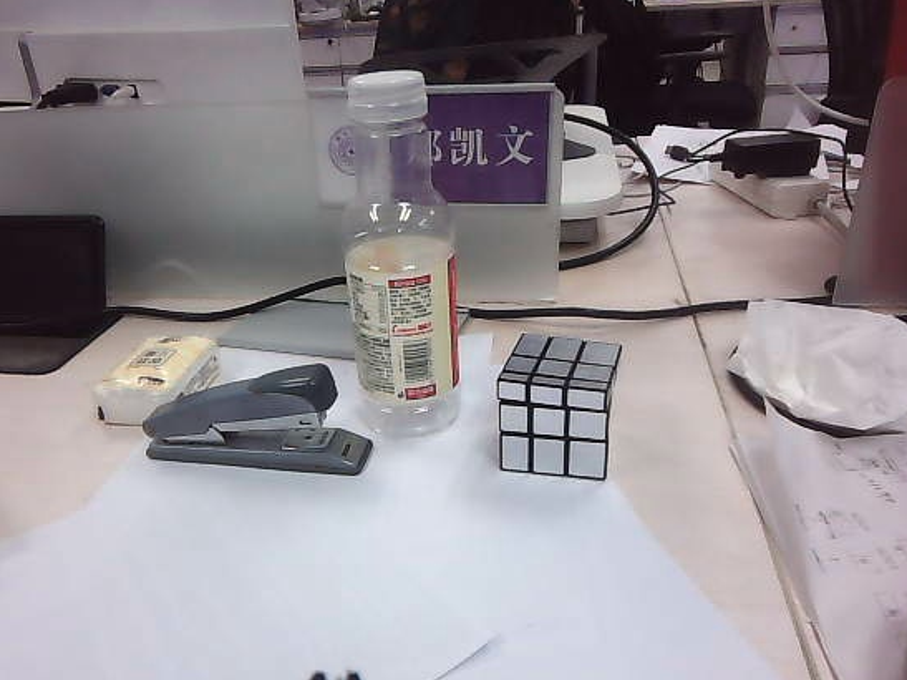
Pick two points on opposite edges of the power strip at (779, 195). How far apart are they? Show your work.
Physical span ~ 10.3 cm
Endpoints: (727, 188), (823, 201)
Span in pixels = sqrt((823 - 727)**2 + (201 - 188)**2) = 97 px
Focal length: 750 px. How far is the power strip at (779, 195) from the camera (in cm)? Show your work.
Depth = focal length * physical span / span in pixels = 750 * 10.3 / 97 = 79.6 cm
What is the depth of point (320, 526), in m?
0.391
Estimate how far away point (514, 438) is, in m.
0.409
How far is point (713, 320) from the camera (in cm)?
56.9
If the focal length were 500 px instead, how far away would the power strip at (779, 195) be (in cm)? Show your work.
Depth = focal length * physical span / span in pixels = 500 * 10.3 / 97 = 53.1 cm
